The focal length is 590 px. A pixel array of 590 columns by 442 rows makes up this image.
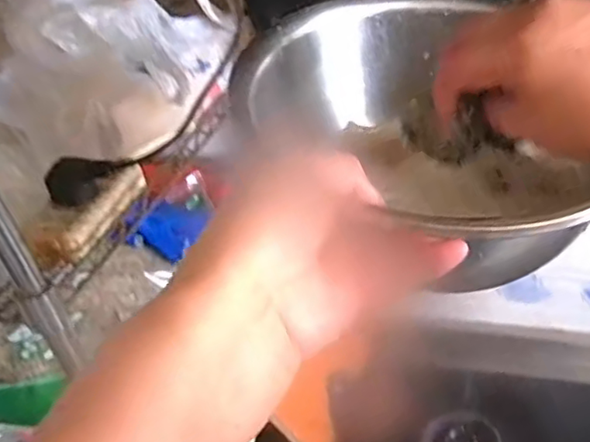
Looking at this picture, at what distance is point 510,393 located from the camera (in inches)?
31.89

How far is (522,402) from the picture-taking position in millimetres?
796

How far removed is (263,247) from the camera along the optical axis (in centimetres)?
22.8

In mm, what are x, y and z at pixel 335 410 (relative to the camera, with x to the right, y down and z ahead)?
(65, 291, 879)

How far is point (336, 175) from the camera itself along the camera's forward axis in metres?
0.273

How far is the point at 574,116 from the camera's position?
275mm

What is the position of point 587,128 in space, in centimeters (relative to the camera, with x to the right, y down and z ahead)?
(14.3, -4.5, 27.5)

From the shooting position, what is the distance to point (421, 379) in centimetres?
95.4

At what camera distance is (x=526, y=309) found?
0.916 m

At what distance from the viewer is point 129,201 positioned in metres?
0.581

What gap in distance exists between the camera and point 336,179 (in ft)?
0.894
